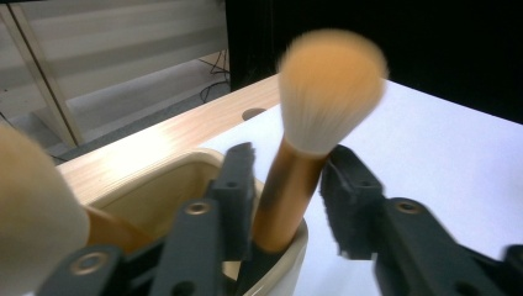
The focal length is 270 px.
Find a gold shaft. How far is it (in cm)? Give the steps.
Pixel: (295, 170)
Edges: (262, 189), (306, 207)
Span in the image = √((306 − 262)² + (207 − 189)²) = 48 px
True span ≈ 1.6 cm
Depth = focal length × true span / span in the image = 270 × 1.6 / 48 = 9.0 cm
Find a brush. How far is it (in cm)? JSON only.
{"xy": [333, 64], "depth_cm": 7.7}
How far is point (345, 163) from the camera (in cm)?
8.5
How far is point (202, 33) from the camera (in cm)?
153.6
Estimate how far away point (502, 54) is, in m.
0.691
